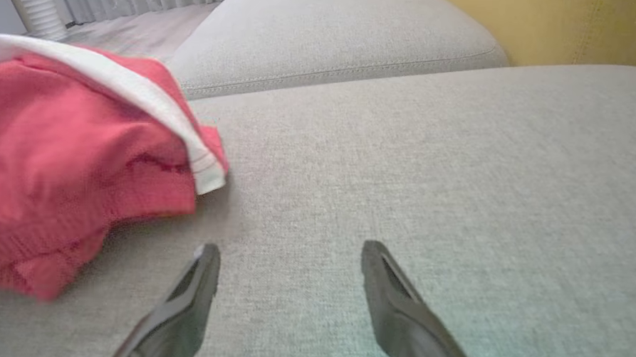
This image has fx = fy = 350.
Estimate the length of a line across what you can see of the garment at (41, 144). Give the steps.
Physical size ≈ 11.4 cm
Opposite edges: (15, 289), (60, 43)
Size in pixels = √((60 − 15)² + (289 − 43)²) = 250 px
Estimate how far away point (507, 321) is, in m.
0.13
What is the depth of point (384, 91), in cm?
30.3
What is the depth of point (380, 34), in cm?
50.7
